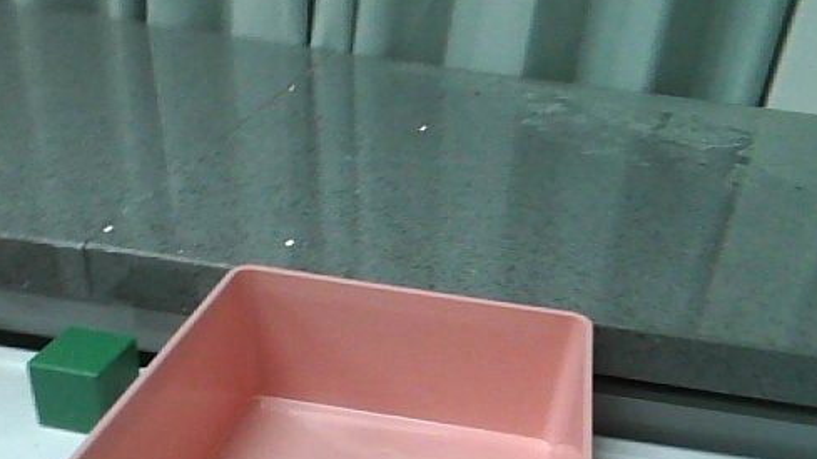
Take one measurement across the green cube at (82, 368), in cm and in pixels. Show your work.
Physical size ~ 6.8 cm
Edges: (73, 430), (89, 329)
Size in the image = sqrt((89 - 73)**2 + (430 - 329)**2) = 102 px
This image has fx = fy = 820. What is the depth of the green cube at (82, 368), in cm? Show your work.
Distance from the camera = focal length * physical size / size in the image = 820 * 6.8 / 102 = 54.7 cm
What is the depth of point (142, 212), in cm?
61.8
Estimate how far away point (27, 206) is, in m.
0.61
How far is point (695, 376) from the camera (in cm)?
54.8
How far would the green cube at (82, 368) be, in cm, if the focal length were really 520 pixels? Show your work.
Distance from the camera = focal length * physical size / size in the image = 520 * 6.8 / 102 = 34.7 cm
